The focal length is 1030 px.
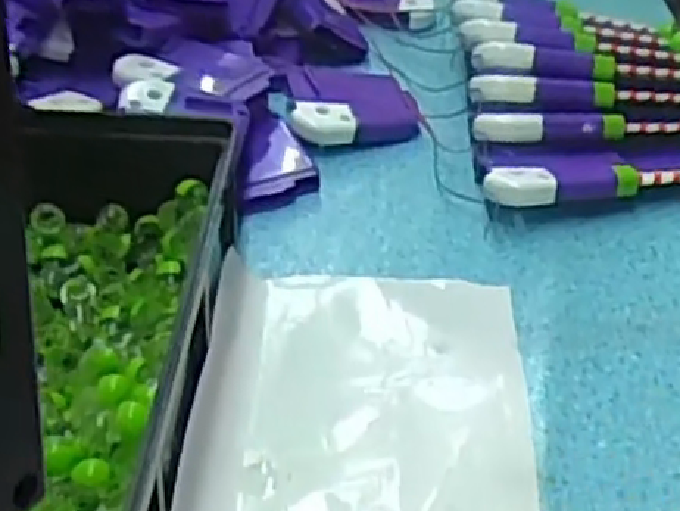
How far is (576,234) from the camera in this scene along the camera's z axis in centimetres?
42.9

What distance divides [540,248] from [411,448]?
125 mm

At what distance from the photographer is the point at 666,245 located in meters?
0.424

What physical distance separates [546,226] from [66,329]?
19.7 cm

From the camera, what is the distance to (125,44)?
1.560ft

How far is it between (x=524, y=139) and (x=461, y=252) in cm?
6.1

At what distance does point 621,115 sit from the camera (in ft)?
1.503

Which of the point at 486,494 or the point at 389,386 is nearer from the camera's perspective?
the point at 486,494

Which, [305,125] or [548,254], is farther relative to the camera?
[305,125]

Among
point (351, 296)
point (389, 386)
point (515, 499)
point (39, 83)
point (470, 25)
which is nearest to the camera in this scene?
point (515, 499)

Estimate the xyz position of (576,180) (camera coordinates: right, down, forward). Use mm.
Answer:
(100, -32, 432)

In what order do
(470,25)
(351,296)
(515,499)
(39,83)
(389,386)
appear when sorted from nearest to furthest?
(515,499)
(389,386)
(351,296)
(39,83)
(470,25)

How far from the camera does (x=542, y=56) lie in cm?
47.5

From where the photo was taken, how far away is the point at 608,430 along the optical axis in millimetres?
343

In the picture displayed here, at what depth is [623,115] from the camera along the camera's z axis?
45.9 centimetres

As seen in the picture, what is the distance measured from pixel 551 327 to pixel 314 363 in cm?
9.1

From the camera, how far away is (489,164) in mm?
444

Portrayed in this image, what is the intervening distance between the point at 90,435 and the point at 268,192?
0.550 feet

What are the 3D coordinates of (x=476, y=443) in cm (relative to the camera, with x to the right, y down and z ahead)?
(4.5, 6.2, 33.4)

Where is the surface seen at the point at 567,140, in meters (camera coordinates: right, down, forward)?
(0.100, -0.050, 0.446)

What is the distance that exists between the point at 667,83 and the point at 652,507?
0.765 ft

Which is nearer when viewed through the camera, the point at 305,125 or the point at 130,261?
the point at 130,261

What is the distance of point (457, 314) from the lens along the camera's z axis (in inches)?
15.30
